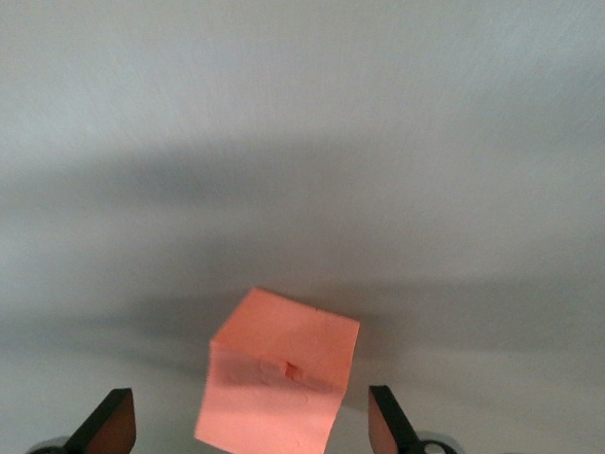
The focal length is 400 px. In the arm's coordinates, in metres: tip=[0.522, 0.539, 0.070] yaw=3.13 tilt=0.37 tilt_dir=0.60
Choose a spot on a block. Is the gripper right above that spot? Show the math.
Block: pixel (281, 354)
Going straight down, the gripper lands at: (264, 372)
Offset right in the picture ≈ 0.006 m
Offset up in the picture ≈ 0.006 m
Picture right, in the arm's axes = (cos(yaw), sin(yaw)) = (cos(3.13), sin(3.13)) = (-1.000, 0.012)
Picture up, in the arm's axes = (-sin(yaw), cos(yaw)) = (-0.012, -1.000)
Move = offset right × picture right + offset up × picture up = 0.006 × (-1.000, 0.012) + 0.006 × (-0.012, -1.000) = (-0.006, -0.006) m
New position = tip + move = (0.522, 0.539) + (-0.006, -0.006) = (0.516, 0.533) m
Length of the move = √((-0.006)² + (-0.006)²) = 0.008 m
Lined up (within 0.02 m)? 0.008 < 0.02, so yes
